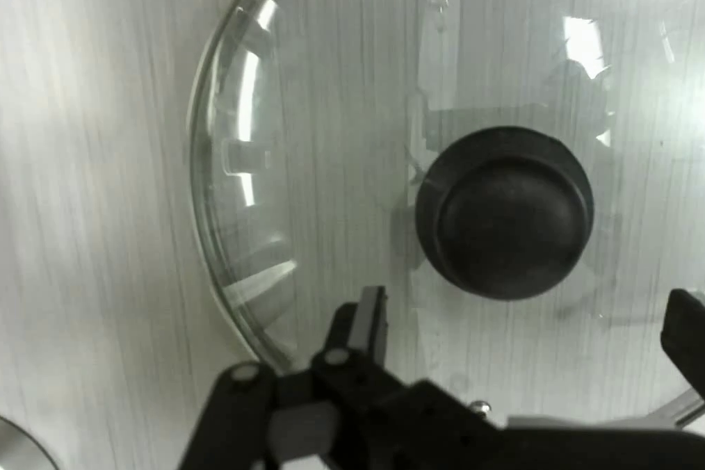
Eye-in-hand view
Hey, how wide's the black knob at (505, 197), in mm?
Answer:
Somewhere near 55 millimetres.
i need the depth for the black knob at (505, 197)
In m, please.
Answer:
Looks like 0.149 metres.
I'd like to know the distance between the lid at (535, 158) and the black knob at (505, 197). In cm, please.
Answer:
Estimated: 1.5 centimetres.
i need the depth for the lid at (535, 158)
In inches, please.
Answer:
The lid at (535, 158) sits about 6.0 inches away.
